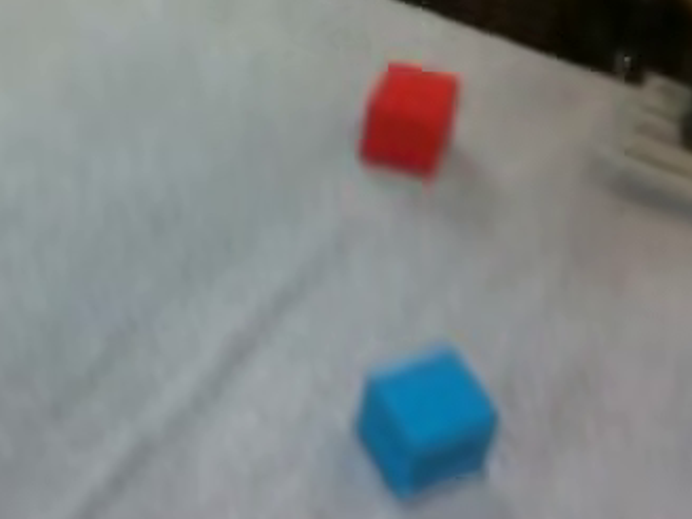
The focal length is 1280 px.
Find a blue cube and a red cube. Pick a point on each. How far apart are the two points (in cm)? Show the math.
Blue cube: pixel (429, 418), depth: about 51.3 cm
Red cube: pixel (410, 119), depth: about 64.7 cm
Gap across the image: about 12.8 cm
Depth gap = 64.7 - 51.3 = 13.4 cm
Straight-line distance = sqrt(gap across the image^2 + depth gap^2) = sqrt(12.8^2 + 13.4^2) = 18.5 cm
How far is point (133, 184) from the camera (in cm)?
65.4
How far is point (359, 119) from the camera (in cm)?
69.9
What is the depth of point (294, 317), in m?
0.59
